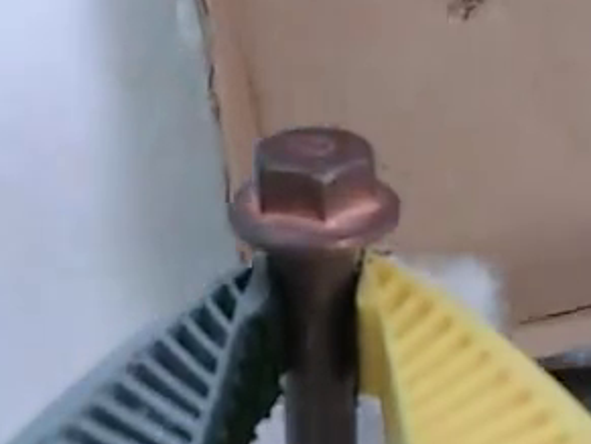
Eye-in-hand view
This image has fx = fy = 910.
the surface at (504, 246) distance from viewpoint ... 22.0 cm
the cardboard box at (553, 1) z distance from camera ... 22.9 cm
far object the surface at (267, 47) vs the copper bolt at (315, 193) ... the surface at (267, 47)
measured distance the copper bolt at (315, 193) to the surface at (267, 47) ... 12.5 cm
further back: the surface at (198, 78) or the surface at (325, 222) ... the surface at (198, 78)
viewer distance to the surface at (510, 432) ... 9.6 cm
